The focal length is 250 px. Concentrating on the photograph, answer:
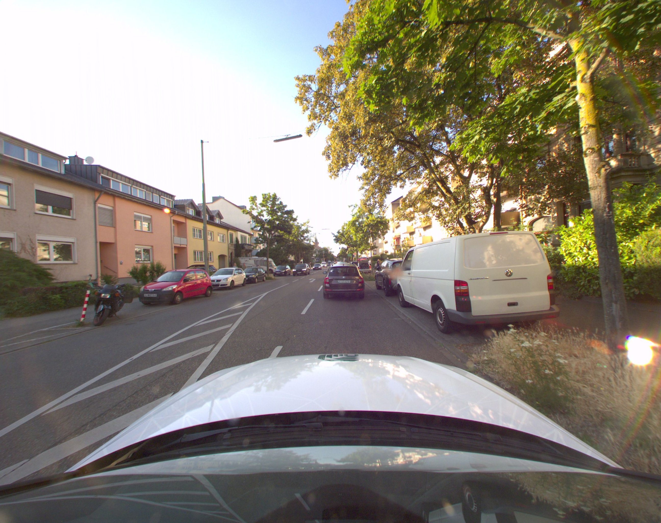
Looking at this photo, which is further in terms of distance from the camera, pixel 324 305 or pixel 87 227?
pixel 87 227

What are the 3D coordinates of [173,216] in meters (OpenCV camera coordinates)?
(-18.50, -4.91, 28.29)

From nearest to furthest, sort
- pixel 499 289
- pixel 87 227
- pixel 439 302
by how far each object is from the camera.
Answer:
1. pixel 499 289
2. pixel 439 302
3. pixel 87 227

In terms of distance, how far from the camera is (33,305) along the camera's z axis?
9087 mm

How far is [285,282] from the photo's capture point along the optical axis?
20686 millimetres

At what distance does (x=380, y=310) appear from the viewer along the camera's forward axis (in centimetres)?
775

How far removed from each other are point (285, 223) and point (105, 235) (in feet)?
47.8

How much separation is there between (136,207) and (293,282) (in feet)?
54.1

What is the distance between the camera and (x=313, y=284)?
17.1m

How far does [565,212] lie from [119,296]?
21.6 meters

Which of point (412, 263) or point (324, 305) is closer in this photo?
point (412, 263)

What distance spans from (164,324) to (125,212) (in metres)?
21.1

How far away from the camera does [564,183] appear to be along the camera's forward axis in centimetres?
1056

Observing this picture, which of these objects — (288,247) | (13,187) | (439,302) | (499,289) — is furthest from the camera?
(288,247)

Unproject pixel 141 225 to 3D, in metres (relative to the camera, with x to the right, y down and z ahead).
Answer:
(-18.50, -3.28, 23.67)

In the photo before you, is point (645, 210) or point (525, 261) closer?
point (525, 261)

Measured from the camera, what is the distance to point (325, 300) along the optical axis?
9765 mm

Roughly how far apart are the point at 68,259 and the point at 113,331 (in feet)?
62.5

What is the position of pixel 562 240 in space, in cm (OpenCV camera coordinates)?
(668, -58, 728)

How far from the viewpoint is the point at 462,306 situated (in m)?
4.43

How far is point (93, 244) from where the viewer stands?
61.9ft

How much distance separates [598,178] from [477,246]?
2143mm

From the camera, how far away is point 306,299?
10.4 m
